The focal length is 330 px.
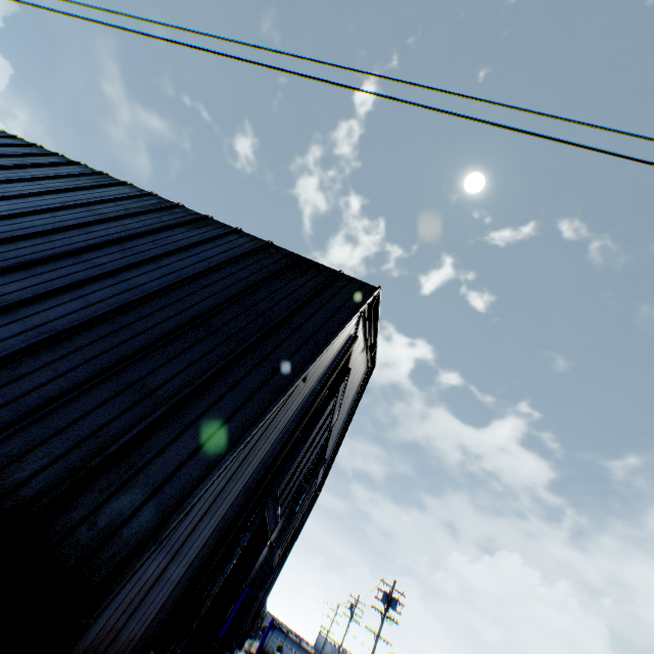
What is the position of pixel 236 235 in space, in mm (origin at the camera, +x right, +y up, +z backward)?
(-3291, 3328, -11898)

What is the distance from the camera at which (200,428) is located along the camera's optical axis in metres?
5.45

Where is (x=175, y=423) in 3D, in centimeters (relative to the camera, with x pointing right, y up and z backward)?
(-252, -160, -542)

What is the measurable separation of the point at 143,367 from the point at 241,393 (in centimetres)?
194

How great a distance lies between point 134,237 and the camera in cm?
1016

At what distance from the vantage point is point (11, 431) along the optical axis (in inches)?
188

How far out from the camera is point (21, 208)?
33.3 feet

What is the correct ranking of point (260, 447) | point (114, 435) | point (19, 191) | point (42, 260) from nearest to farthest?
point (114, 435) < point (260, 447) < point (42, 260) < point (19, 191)

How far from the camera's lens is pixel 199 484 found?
4.73m

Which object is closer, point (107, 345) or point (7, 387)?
point (7, 387)

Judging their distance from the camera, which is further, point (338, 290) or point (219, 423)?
point (338, 290)

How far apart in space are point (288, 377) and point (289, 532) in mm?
18267

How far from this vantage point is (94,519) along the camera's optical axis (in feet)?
13.5

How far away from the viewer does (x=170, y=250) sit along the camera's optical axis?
9.79 meters

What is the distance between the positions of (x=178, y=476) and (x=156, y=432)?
0.88 meters

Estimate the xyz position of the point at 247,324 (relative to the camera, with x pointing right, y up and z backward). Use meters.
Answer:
(-1.92, 0.06, -7.91)

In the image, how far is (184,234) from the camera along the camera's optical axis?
11.1m

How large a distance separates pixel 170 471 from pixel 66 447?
154cm

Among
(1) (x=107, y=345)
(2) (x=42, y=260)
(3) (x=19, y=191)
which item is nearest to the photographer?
(1) (x=107, y=345)

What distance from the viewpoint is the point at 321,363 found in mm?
9461

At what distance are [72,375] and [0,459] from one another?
63.2 inches

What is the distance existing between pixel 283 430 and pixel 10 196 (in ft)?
37.8

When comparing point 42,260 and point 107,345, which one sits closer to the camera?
point 107,345
